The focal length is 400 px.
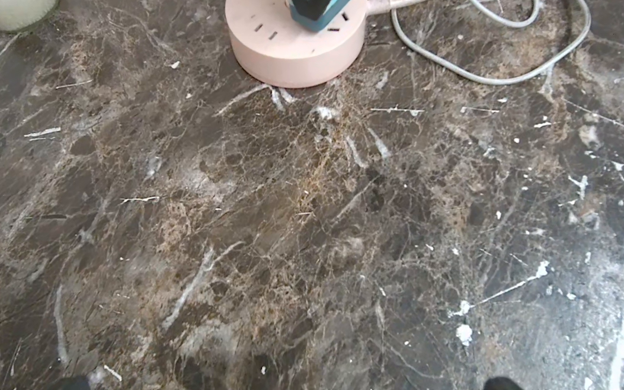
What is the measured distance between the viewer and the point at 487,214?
0.242 metres

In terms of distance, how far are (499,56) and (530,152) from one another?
0.074 meters

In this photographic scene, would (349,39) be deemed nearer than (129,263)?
No

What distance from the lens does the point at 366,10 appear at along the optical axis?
0.271m

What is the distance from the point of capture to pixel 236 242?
0.777ft

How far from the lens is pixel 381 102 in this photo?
0.898 ft

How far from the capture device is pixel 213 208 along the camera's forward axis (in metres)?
0.245

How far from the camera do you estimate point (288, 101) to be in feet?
0.904

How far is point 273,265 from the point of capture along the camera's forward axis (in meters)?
0.231

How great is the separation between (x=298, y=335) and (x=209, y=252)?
6.8 cm

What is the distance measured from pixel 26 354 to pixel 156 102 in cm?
16.4

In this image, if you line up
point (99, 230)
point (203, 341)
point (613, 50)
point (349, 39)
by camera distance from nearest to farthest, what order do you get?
1. point (203, 341)
2. point (99, 230)
3. point (349, 39)
4. point (613, 50)

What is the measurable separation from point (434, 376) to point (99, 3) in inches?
14.01

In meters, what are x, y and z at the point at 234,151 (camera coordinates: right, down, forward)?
(-0.052, -0.028, 0.261)

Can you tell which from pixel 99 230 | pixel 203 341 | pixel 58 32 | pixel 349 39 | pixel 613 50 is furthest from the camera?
pixel 58 32

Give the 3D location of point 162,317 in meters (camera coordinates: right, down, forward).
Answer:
(-0.084, 0.063, 0.221)

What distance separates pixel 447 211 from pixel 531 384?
0.088 metres

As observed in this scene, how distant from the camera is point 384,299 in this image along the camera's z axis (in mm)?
224

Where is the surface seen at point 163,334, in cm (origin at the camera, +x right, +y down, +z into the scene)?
(-8.2, 7.1, 21.7)

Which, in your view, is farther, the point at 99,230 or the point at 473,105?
the point at 473,105

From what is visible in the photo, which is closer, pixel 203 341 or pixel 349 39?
pixel 203 341

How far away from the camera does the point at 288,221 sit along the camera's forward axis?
242mm

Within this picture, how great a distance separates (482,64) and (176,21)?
0.234m
